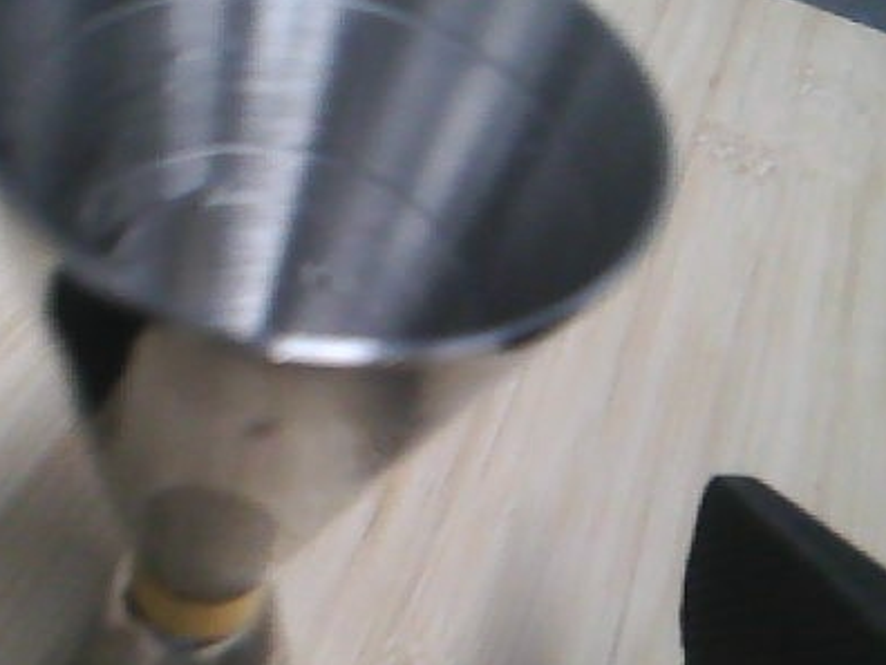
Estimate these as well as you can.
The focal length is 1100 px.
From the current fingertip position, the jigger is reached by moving zero millimetres left, forty-five millimetres up and seven millimetres back.
